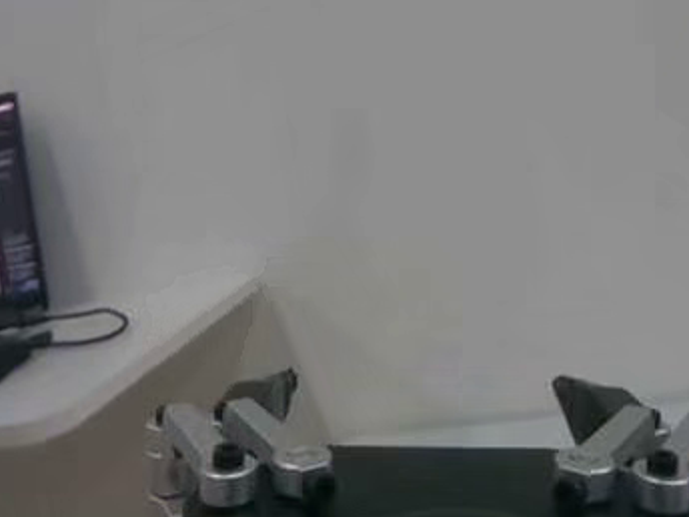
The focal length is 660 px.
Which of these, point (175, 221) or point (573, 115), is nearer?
point (573, 115)

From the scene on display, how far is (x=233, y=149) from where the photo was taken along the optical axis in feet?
2.434

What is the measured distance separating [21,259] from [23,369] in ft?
0.841

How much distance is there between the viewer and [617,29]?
60.4 cm

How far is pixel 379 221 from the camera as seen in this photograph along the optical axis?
2.330 feet

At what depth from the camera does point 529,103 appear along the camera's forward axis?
64.1 centimetres

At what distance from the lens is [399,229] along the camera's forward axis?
706 millimetres

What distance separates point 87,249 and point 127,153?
13.1 cm

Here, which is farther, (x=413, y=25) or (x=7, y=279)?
(x=7, y=279)

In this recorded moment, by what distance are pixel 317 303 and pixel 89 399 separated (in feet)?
1.041

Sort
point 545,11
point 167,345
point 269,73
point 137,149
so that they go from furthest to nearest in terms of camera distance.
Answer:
point 137,149, point 269,73, point 545,11, point 167,345

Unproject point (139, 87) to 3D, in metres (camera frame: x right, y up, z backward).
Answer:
(-0.231, 0.195, -0.760)

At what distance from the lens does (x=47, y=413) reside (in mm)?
450

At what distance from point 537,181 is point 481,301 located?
14.0cm

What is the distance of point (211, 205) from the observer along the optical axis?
763 mm

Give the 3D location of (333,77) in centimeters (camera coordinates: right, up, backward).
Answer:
(-1.1, 19.2, -69.4)

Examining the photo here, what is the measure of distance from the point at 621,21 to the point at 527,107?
120 millimetres

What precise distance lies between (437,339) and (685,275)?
26.4cm

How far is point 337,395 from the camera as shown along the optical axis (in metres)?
0.766

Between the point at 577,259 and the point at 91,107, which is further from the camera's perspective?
the point at 91,107

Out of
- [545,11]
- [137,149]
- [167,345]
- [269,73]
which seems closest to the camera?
[167,345]

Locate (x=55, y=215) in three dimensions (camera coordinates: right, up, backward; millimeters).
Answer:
(-347, 53, -824)

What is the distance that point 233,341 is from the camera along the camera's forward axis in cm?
79.0
